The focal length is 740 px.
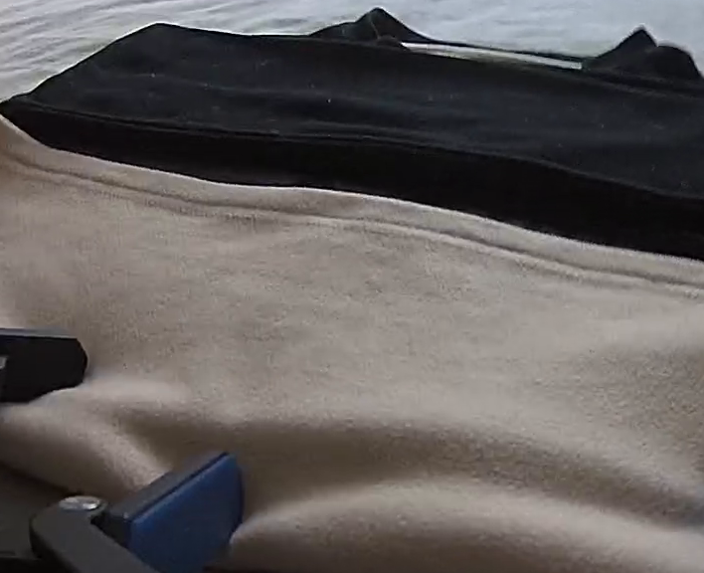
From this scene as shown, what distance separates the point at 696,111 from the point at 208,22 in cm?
32.7

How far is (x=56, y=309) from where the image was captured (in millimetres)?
206

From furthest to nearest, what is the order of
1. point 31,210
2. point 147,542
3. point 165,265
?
point 31,210 → point 165,265 → point 147,542

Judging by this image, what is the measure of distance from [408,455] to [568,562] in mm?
44

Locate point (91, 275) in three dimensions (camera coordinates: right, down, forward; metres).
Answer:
(-0.079, -0.003, 0.214)

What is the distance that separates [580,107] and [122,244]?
187mm

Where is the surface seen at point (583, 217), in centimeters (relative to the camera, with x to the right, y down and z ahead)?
(7.4, -2.2, 22.9)

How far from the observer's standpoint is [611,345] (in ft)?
0.56

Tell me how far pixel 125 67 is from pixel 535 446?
293 mm

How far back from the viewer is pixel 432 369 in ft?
0.55

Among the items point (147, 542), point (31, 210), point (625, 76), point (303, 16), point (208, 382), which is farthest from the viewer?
point (303, 16)

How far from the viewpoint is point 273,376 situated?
17.0 centimetres

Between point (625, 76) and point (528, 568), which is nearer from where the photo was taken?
point (528, 568)

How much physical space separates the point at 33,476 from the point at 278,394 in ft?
0.21

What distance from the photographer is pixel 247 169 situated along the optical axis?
0.27 meters

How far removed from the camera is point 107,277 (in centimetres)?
21.2

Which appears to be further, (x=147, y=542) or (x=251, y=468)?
(x=251, y=468)

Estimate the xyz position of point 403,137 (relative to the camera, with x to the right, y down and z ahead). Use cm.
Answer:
(1.8, -5.5, 27.0)

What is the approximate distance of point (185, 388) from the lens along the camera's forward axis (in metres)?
0.17

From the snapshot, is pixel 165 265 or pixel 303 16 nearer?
pixel 165 265

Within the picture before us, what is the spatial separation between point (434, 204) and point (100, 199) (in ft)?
0.38

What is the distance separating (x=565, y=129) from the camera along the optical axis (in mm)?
274

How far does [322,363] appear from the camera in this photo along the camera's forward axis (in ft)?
0.57
